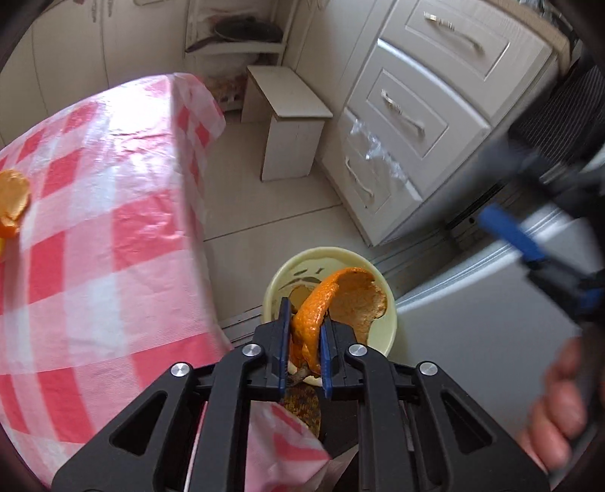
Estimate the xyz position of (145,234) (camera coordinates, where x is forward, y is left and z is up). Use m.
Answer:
(0.135, 0.108, 0.008)

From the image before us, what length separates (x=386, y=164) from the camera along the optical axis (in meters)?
0.480

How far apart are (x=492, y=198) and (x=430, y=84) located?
63.1cm

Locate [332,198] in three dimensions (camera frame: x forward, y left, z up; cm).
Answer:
(76.5, -10.7, 15.7)

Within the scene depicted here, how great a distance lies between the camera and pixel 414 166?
1.384 feet

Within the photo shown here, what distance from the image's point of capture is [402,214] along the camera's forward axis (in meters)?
0.496

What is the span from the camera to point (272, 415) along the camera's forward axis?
0.223 metres

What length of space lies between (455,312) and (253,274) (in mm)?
463

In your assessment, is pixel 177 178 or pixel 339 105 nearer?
pixel 177 178

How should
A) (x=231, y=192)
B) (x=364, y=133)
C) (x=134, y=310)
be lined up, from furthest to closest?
(x=231, y=192)
(x=364, y=133)
(x=134, y=310)

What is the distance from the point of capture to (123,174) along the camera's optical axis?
151 mm

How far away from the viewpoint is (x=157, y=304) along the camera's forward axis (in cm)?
11.8

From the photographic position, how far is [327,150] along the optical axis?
66.9 cm

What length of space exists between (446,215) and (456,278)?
60.7 cm

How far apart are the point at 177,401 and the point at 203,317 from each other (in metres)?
0.078

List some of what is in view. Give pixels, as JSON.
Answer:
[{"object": "orange peel", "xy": [333, 302]}, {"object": "yellow bowl", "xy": [389, 302]}]

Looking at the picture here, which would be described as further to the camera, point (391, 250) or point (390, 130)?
point (391, 250)

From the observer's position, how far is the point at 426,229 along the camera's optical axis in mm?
837
